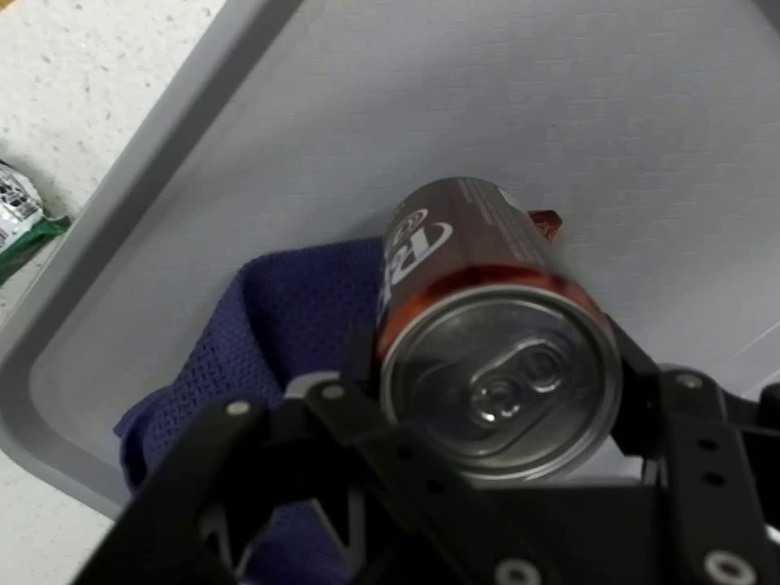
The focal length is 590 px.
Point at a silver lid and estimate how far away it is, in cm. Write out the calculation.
Pixel: (503, 362)
Edge pixels: (421, 315), (598, 446)
Size in pixels = √((598 - 421)² + (446 - 315)²) = 220 px
Actual size ≈ 5.4 cm
Distance = focal length · actual size / size in pixels = 590 · 5.4 / 220 = 14.5 cm
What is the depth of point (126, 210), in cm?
26.1
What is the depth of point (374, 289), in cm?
26.5
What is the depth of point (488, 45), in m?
0.239
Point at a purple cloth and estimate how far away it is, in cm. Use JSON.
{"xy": [301, 293], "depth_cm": 27.1}
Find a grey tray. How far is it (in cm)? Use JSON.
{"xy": [669, 119], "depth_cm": 25.0}
